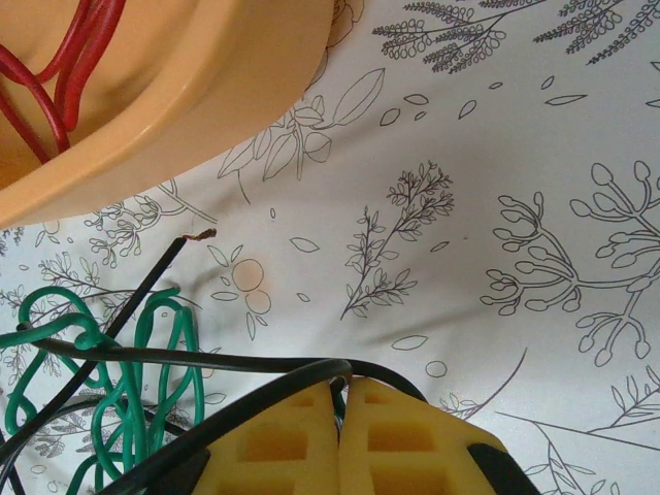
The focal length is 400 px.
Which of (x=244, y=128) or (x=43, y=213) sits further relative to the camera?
(x=244, y=128)

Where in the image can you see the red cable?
[88,36]

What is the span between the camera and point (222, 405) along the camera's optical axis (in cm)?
15.2

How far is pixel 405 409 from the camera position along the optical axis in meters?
0.074

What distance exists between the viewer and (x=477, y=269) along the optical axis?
115 millimetres

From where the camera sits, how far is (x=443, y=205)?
115 millimetres

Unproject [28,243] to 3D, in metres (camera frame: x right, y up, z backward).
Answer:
(-0.132, 0.001, -0.172)

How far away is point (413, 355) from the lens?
12.5 cm

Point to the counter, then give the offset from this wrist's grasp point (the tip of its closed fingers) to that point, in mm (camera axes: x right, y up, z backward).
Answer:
(495, 124), offset (43, 69, -15)

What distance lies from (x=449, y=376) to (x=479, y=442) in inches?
2.40

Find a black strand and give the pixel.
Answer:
(206,359)

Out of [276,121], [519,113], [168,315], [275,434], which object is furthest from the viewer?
[168,315]

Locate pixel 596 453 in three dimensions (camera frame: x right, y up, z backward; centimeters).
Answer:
(7.4, -5.8, -11.2)

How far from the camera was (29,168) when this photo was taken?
0.509 ft

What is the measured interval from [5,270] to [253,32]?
7.07 inches

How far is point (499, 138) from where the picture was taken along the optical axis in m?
0.108

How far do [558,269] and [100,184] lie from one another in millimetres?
114

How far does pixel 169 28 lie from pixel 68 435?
180 mm

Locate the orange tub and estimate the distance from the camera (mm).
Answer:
[206,113], 80 mm

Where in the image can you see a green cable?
[88, 332]

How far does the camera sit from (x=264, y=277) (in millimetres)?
137

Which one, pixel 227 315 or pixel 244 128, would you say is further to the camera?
pixel 227 315
